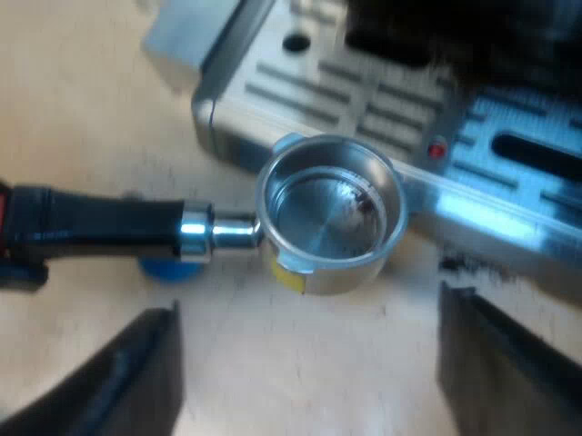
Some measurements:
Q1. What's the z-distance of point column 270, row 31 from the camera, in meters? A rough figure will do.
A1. 0.37 m

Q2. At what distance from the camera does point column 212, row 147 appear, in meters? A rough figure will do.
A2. 0.39 m

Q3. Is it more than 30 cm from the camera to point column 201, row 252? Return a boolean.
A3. false

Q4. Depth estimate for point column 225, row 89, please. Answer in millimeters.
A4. 361 mm

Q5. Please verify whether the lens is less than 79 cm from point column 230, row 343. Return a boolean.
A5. true

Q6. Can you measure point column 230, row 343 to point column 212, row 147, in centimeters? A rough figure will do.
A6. 13 cm

